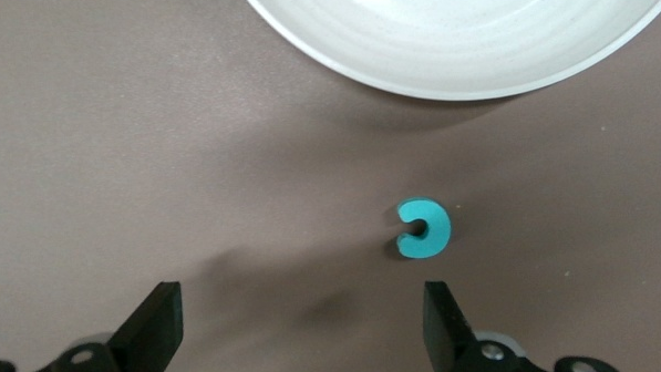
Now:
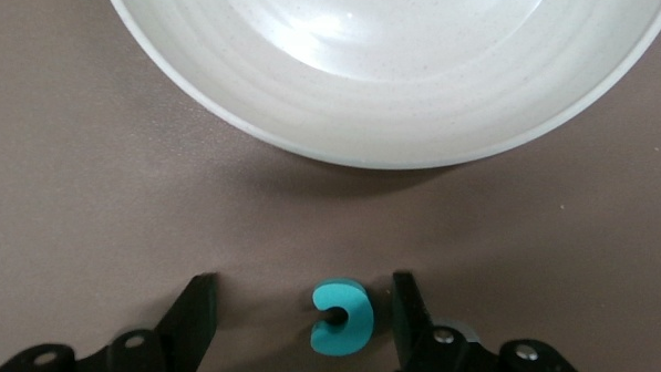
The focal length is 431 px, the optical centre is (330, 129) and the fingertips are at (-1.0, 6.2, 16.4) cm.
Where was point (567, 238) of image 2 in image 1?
[607, 155]
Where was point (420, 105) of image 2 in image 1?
[482, 47]
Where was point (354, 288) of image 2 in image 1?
[432, 203]
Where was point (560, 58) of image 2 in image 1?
out of view
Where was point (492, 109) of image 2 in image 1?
[544, 47]
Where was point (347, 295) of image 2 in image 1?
[427, 208]
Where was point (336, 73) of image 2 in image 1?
[407, 23]
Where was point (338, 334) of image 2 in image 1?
[422, 241]
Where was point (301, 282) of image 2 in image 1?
[383, 203]
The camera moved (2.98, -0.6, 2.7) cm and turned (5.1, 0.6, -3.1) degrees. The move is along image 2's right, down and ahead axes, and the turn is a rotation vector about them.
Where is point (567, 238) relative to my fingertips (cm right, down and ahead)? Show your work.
Same point in image 1: (607, 155)
Lens distortion: small
With the camera's turn undone = (607, 155) rotated by (-5.1, -0.6, 3.1) degrees = (601, 208)
Parallax in x = 601 - 567 = 34 px
Pixels from centre = 601 - 330 = 271 px
Depth = (focal length * move right - pixels from centre * move ahead) / parallax = (431 * 2.98 - 271 * 2.7) / 34 = (1284.38 - 731.7) / 34 = 552.68 / 34 = 16.3 cm
Right of the camera ~ 9.1 cm
Down from the camera ~ 4.2 cm
From the fingertips = (right, down, depth) - fingertips = (9.1, 4.2, 16.3) - (-1.0, 6.2, 16.4) = (10.1, -2.0, -0.1) cm
Between the fingers? no
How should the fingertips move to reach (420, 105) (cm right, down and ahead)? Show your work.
Same point in image 1: (482, 47)
Lens distortion: small
With the camera's turn undone = (482, 47) rotated by (-5.1, -0.6, 3.1) degrees = (478, 94)
Parallax in x = 478 - 420 = 58 px
Pixels from centre = 478 - 330 = 148 px
Depth = (focal length * move right - pixels from centre * move ahead) / parallax = (431 * 2.98 - 148 * 2.7) / 58 = (1284.38 - 399.6) / 58 = 884.78 / 58 = 15.3 cm
Right of the camera = (x - centre x) * depth / focal length = (420 - 330) * 15.3 / 431 = 3.2 cm
Down from the camera = (y - centre y) * depth / focal length = (105 - 129) * 15.3 / 431 = -0.9 cm
From the fingertips = (right, down, depth) - fingertips = (3.2, -0.9, 15.3) - (-1.0, 6.2, 16.4) = (4.2, -7.1, -1.1) cm
Between the fingers? no
